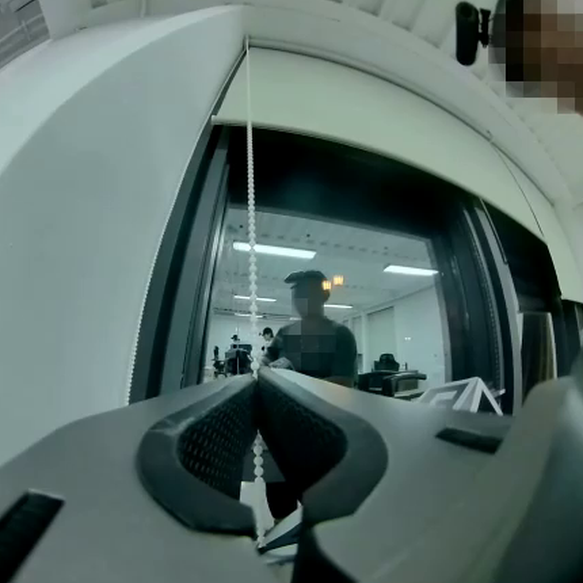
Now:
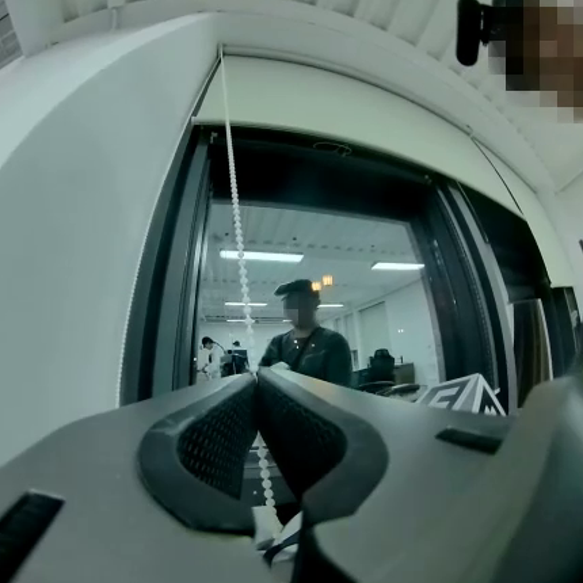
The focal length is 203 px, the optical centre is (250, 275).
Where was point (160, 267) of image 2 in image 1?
[183, 242]
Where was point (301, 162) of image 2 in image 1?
[321, 156]
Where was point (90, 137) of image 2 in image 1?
[134, 113]
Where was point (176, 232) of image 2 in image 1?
[200, 212]
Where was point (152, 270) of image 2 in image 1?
[176, 243]
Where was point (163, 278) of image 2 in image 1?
[185, 252]
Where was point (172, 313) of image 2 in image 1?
[192, 285]
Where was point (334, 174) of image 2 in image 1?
[351, 170]
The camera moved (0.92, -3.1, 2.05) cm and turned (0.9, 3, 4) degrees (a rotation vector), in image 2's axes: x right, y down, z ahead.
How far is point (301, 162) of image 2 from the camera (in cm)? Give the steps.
Same point in image 1: (321, 156)
Lens distortion: too large to triangulate
Depth by eye ≈ 54.5 cm
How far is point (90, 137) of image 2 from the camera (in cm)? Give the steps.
Same point in image 1: (134, 113)
Lens distortion: too large to triangulate
Depth by eye ≈ 15.1 cm
